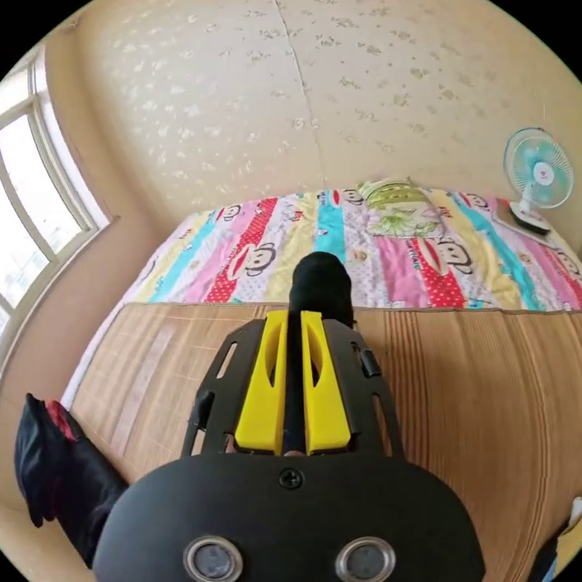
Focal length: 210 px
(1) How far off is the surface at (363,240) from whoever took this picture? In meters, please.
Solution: Approx. 0.593 m
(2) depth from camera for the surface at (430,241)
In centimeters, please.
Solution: Approx. 53.2 cm
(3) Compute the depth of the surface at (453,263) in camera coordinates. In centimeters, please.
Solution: Approx. 45.6 cm
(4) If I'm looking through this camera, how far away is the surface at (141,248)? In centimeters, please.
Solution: Approx. 118.1 cm
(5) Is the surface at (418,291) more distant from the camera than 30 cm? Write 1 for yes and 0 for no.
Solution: 1
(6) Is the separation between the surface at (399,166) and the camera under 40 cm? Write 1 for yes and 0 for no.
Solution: 0
